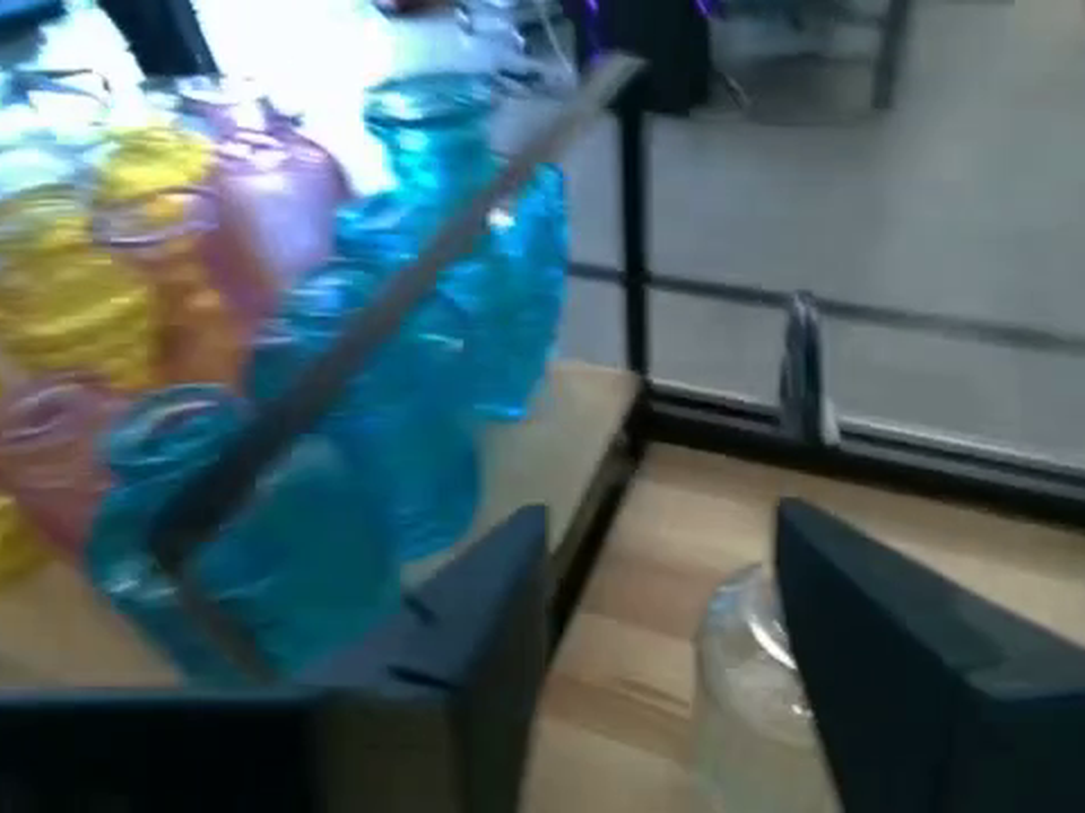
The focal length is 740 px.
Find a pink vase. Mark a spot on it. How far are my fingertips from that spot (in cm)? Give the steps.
Where the fingertips would meet: at (667, 531), depth ≈ 10.9 cm
Pink vase: at (50, 416), depth ≈ 21.7 cm
Forward = object depth − fingertip depth = 21.7 − 10.9 = 10.8 cm
Right of the fingertips ≈ -17.3 cm
Down from the fingertips ≈ -1.5 cm
Straight-line distance = √(forward² + right² + down²) = √(10.8² + (-17.3)² + (-1.5)²) = 20.4 cm
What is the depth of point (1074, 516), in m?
0.300
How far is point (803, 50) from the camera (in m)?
3.079
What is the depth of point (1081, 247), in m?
1.942
